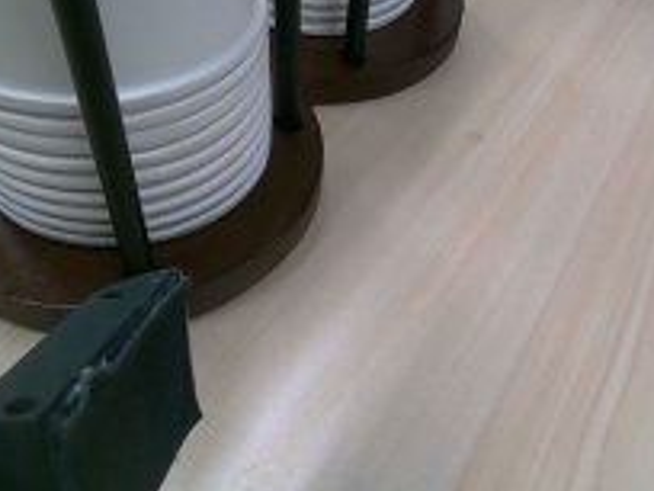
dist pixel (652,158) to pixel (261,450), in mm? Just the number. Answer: 157
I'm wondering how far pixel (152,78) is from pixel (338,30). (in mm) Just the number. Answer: 105
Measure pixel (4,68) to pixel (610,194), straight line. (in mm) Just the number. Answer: 166
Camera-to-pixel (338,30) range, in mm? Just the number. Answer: 230
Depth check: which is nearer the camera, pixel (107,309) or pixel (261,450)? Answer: pixel (107,309)
